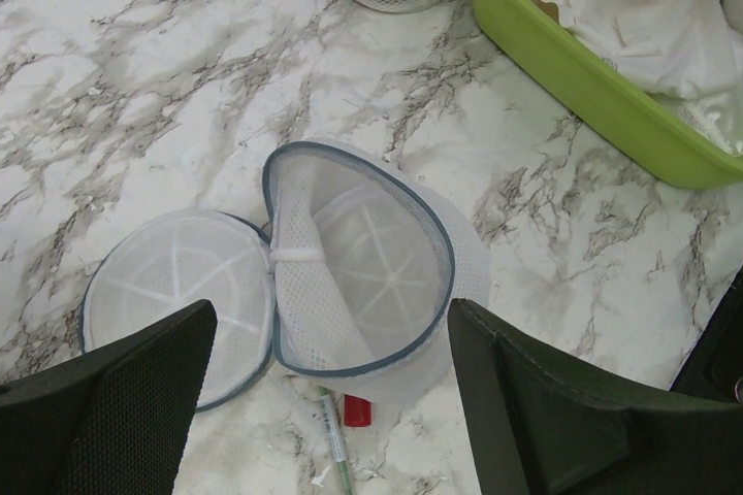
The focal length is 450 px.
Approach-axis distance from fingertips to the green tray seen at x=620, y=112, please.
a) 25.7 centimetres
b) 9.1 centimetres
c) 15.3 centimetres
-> a) 25.7 centimetres
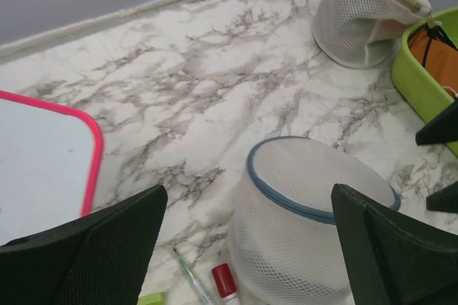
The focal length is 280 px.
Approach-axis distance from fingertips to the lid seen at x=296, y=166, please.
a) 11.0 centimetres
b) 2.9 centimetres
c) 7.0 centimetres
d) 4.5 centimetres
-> a) 11.0 centimetres
